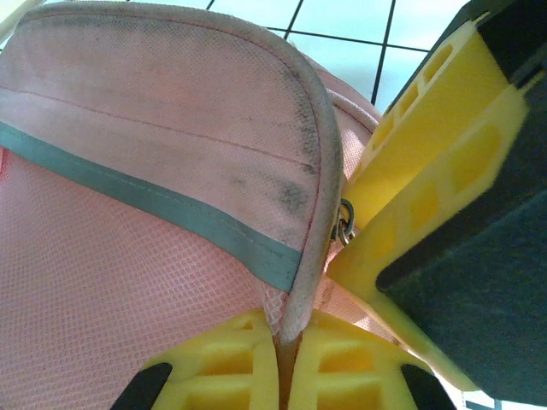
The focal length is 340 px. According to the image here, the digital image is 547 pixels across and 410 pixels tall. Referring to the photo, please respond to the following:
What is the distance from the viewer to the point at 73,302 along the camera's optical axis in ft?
0.396

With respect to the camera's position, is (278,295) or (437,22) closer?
(278,295)

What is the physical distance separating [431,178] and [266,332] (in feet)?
0.158

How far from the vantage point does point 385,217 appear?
0.243 ft

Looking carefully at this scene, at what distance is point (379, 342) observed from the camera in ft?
0.238

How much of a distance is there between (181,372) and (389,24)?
15.49 inches

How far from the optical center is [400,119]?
9.8 cm

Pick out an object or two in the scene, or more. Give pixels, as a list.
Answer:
- dull grey strip (154, 201)

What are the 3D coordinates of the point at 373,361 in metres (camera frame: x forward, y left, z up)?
(0.066, -0.020, -0.030)

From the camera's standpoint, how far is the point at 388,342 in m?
0.073

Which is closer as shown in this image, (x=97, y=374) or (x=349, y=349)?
(x=349, y=349)

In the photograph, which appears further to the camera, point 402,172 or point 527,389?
point 402,172

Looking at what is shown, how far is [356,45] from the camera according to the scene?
1.112ft

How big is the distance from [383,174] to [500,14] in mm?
47

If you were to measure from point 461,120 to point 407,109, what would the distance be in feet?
0.049

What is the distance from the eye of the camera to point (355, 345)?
0.072 m

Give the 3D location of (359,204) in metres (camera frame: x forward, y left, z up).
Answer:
(0.112, -0.029, 0.001)

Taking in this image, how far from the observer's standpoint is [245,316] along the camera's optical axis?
0.087 m
